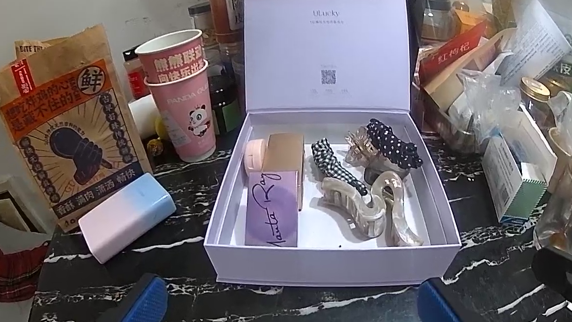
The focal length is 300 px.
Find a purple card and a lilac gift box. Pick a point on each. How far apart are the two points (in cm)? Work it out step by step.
Purple card: at (272, 197), depth ≈ 29.8 cm
Lilac gift box: at (327, 21), depth ≈ 35.6 cm
Offset across the image ≈ 24.1 cm
Depth offset = 35.6 - 29.8 = 5.8 cm
Total distance = √(offset across the image² + depth offset²) = √(24.1² + 5.8²) = 24.8 cm
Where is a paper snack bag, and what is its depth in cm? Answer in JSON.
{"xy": [64, 112], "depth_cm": 26.5}
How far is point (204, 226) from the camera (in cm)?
33.8
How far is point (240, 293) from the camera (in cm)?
27.3
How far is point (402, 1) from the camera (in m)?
0.34
